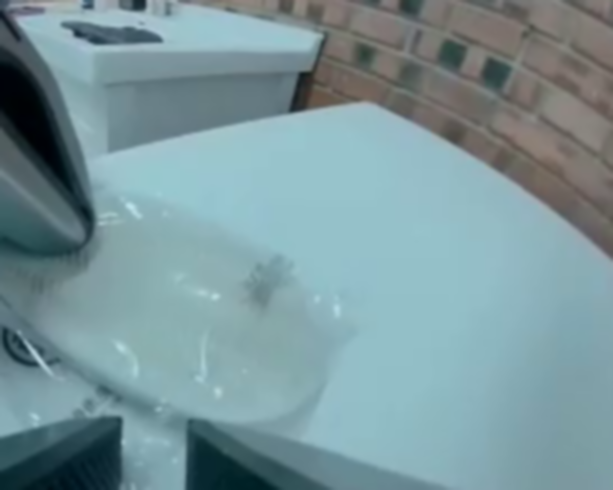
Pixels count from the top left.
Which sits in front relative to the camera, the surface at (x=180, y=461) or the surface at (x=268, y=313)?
the surface at (x=180, y=461)
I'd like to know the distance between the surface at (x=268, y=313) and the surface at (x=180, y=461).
73 mm
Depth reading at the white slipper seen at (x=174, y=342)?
135 mm
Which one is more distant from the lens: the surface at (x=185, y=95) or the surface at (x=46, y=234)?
the surface at (x=185, y=95)
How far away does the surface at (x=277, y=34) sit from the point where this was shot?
665 mm
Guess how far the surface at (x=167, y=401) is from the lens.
117 mm
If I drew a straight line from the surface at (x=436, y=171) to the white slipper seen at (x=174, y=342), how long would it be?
407 mm
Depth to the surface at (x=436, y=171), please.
451 mm
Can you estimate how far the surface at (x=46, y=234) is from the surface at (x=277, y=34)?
706 mm
